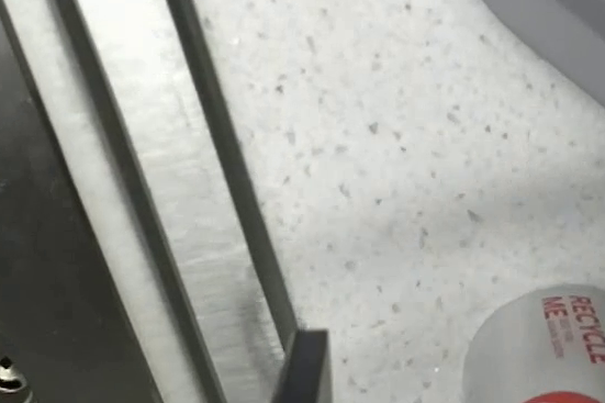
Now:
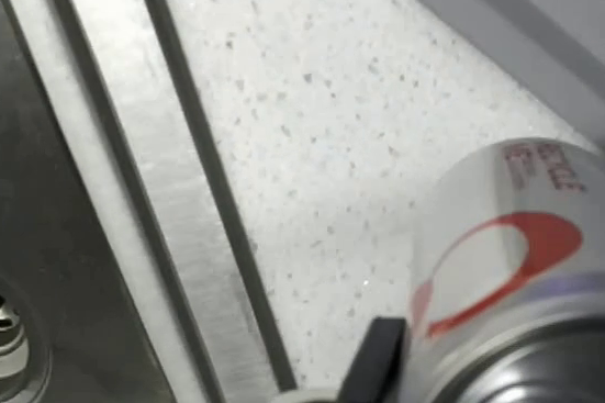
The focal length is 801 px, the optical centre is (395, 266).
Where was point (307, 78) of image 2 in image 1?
[373, 129]
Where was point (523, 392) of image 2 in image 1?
out of view
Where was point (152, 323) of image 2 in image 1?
out of view
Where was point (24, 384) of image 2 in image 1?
out of view
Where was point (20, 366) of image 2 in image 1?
out of view
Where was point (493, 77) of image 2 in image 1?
[599, 128]
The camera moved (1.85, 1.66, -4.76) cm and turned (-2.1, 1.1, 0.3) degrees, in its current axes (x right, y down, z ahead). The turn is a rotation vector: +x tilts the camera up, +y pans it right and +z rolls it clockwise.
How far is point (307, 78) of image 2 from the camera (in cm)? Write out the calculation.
Match in image 1: (373, 129)
Lens distortion: small
Without the rotation = (373, 129) rotated by (2.1, -1.1, -0.3) degrees = (357, 99)
Shift in x = 357 - 307 = 50 px
Pixels from centre = 357 - 395 = -38 px
Depth = (focal length × move right - pixels from centre × move ahead) / shift = (801 × 1.85 - (-38) × (-4.76)) / 50 = (1481.85 - 180.88) / 50 = 1300.97 / 50 = 26.0 cm
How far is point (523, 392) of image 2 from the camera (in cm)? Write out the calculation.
Match in image 1: out of view, so can't triangulate
Depth ≈ 12.4 cm
